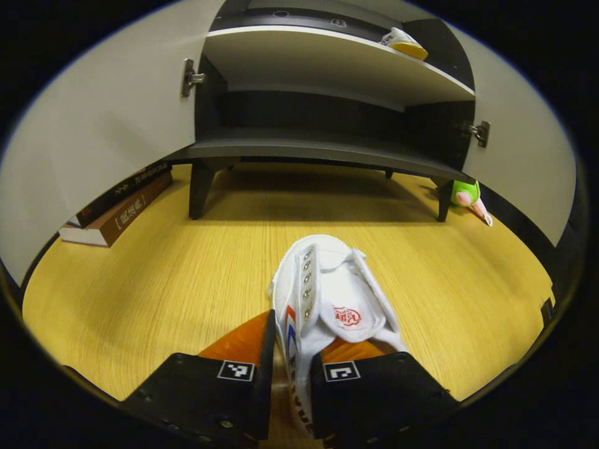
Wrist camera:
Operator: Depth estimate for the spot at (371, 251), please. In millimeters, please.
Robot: about 256 mm
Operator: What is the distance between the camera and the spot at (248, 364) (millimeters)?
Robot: about 67 mm
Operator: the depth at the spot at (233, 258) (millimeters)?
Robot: about 227 mm
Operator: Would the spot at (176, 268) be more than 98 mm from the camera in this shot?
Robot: yes
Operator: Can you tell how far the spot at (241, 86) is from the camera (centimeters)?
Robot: about 34.6 cm
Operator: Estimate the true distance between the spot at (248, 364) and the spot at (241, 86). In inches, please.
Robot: about 20.9 in
